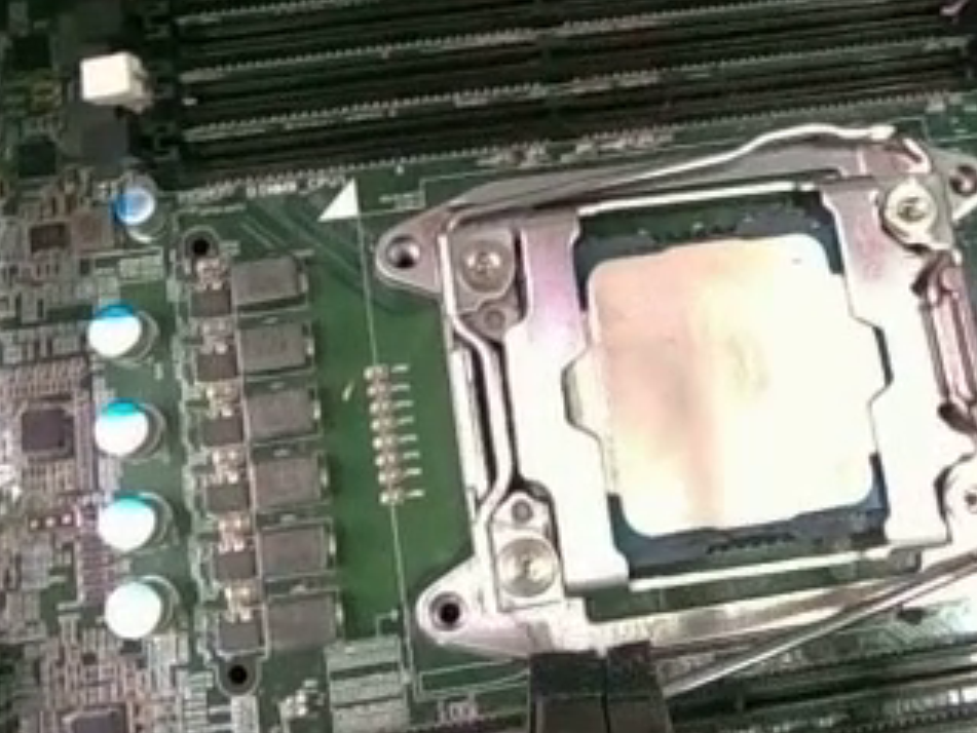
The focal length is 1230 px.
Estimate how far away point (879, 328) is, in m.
0.191
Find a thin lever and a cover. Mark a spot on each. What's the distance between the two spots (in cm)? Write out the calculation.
Thin lever: at (861, 617), depth ≈ 18.4 cm
Cover: at (503, 374), depth ≈ 18.9 cm
Difference across the image ≈ 6.5 cm
Depth difference = 18.9 - 18.4 = 0.5 cm
Distance = sqrt(difference across the image^2 + depth difference^2) = sqrt(6.5^2 + 0.5^2) = 6.5 cm
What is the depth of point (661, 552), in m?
0.185
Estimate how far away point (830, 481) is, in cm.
18.4
